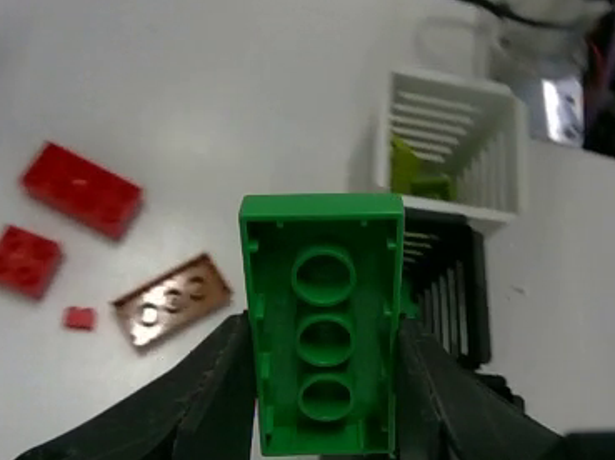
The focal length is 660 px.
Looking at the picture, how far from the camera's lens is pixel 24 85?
43.0 cm

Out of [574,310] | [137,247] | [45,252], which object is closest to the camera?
[45,252]

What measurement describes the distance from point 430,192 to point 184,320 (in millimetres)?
184

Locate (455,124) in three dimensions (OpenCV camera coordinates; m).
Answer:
(0.092, -0.065, 0.400)

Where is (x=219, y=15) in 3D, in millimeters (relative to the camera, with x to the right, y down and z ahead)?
(-62, -152, 475)

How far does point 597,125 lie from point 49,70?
0.398 m

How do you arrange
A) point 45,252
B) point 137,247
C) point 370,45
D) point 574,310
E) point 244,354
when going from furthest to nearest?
point 370,45
point 574,310
point 137,247
point 45,252
point 244,354

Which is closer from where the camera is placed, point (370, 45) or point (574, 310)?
point (574, 310)

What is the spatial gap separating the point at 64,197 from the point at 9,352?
92 mm

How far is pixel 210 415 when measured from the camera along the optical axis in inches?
3.89

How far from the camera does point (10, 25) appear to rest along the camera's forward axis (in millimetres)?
444

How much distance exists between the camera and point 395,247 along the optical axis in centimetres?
12.8

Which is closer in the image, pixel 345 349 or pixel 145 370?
pixel 345 349

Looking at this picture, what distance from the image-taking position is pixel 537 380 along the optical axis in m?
0.412

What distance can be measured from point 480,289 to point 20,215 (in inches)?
10.65

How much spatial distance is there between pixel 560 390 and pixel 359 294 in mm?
328

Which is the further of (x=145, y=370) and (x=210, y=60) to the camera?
(x=210, y=60)

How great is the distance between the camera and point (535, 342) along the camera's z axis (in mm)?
422

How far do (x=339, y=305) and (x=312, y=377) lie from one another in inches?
0.68

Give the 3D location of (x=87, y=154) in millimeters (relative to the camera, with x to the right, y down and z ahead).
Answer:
(-137, -47, 421)

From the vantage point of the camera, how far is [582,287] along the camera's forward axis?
0.443m

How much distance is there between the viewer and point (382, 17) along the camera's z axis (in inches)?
19.76

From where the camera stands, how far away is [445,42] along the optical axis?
19.88 inches
